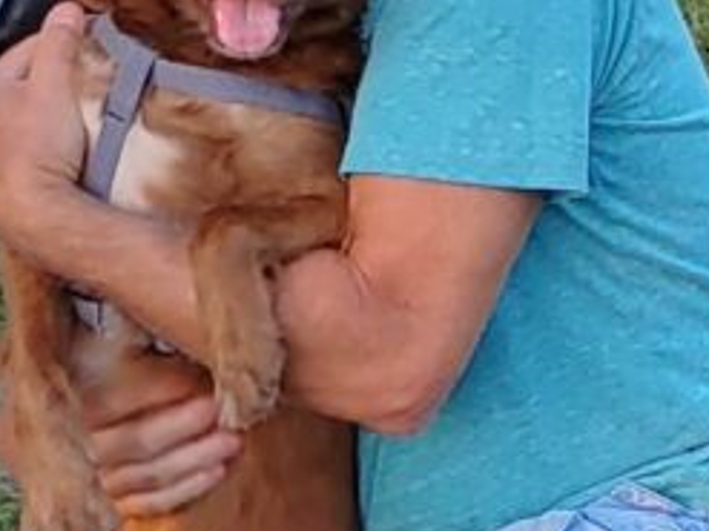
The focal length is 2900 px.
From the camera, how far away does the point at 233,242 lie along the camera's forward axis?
269 cm

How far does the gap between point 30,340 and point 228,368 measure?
1.08 ft

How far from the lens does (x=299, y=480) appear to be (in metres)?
2.90

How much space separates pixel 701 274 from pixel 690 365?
3.5 inches

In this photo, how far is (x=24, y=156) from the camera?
2850 millimetres

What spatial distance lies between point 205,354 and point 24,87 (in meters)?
0.37

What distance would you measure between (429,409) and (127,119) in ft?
1.43

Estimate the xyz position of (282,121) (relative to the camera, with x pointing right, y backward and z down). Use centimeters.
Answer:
(-7, -280, -14)

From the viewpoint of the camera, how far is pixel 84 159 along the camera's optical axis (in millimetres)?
2869

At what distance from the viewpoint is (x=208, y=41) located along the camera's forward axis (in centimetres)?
282

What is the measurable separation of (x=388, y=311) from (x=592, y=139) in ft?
0.79

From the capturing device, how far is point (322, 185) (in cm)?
279

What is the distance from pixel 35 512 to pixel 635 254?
650mm

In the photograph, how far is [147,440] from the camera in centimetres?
290

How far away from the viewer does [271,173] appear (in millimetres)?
2810

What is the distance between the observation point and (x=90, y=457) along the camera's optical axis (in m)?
2.89

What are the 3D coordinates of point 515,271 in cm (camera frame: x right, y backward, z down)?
(15, -270, 1)

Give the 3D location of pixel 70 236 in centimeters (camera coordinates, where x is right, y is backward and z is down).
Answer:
(-27, -277, -3)
